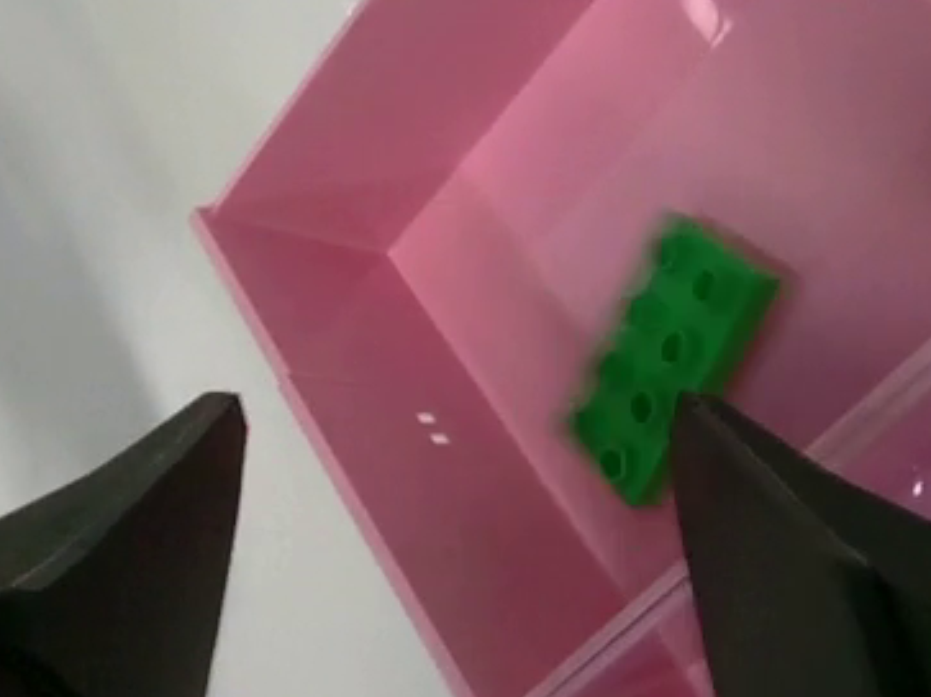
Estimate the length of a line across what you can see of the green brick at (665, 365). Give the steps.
Physical size: about 6.3 cm
Opposite edges: (608, 480), (725, 246)
Size in the image = sqrt((725 - 608)^2 + (480 - 246)^2) = 262 px
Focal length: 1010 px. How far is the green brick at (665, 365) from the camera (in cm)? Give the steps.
Distance = focal length * physical size / size in the image = 1010 * 6.3 / 262 = 24.3 cm
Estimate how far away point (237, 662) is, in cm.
33.5
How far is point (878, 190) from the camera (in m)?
0.231
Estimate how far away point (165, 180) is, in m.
0.393
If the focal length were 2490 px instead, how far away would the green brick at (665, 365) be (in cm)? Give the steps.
Distance = focal length * physical size / size in the image = 2490 * 6.3 / 262 = 59.9 cm
